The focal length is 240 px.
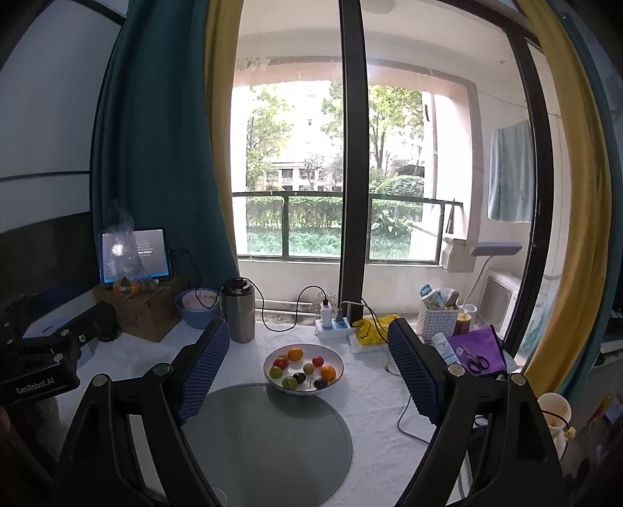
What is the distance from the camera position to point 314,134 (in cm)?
187.9

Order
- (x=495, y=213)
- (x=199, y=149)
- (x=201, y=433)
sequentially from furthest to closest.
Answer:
(x=495, y=213) > (x=199, y=149) > (x=201, y=433)

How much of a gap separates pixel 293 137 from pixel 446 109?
1511 millimetres

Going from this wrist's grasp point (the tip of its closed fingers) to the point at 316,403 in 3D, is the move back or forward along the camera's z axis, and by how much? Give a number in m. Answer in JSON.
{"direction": "forward", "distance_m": 0.285}

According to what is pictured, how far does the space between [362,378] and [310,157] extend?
1.83m

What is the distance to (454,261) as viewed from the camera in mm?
2014

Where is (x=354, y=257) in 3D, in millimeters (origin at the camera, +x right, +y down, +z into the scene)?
(139, 8, 718)

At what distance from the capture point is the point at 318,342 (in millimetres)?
636

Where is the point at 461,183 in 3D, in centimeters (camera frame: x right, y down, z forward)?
(147.8, -68.8, 190.1)

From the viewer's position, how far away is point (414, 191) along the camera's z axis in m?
2.06

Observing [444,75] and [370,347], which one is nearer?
[370,347]

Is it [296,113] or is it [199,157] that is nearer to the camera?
[199,157]

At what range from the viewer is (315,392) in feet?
1.35

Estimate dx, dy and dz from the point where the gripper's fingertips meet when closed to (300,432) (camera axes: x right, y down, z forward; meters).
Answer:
(-0.014, 0.278, 0.211)

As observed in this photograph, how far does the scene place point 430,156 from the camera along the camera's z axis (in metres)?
1.92

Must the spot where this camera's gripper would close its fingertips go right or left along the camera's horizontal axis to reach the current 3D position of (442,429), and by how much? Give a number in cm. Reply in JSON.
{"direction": "right", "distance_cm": 4.0}

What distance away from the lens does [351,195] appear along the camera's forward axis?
0.68 metres

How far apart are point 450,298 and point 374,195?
5.584 ft

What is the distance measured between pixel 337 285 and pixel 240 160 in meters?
1.45

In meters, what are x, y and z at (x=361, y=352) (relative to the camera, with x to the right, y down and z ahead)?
(0.138, 0.255, 0.575)

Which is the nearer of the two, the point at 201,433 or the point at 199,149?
the point at 201,433

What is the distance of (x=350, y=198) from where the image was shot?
2.223ft

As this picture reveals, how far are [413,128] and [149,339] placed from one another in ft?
7.92

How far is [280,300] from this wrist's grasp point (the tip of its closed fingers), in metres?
2.15

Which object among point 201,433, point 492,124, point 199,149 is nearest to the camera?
point 201,433

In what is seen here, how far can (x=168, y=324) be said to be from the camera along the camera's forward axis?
609 mm

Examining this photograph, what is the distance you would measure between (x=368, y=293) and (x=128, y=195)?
2.07 metres
